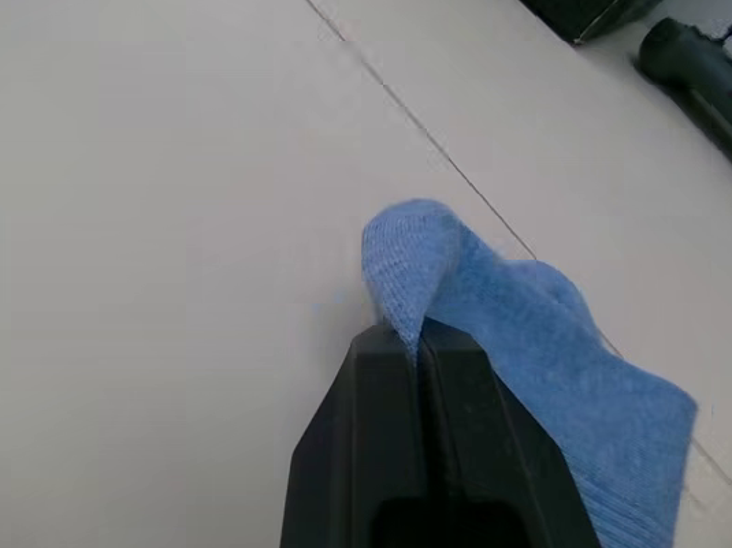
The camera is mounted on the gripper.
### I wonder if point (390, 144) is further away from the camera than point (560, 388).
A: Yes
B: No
A

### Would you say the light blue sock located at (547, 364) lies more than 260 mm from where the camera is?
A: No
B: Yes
A

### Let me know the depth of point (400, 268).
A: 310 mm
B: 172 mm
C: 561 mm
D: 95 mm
D

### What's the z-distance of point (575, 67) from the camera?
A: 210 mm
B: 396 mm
B

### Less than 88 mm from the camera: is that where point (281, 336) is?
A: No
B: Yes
A

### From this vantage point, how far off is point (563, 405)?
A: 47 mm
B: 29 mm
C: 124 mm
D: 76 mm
C

